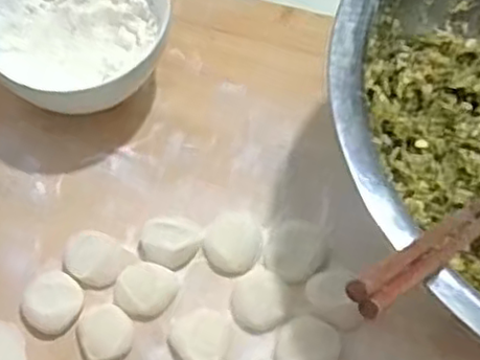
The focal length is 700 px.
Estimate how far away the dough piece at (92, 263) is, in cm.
44.4
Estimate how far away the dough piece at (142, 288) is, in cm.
43.0
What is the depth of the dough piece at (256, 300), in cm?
42.3
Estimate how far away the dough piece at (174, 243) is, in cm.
44.6
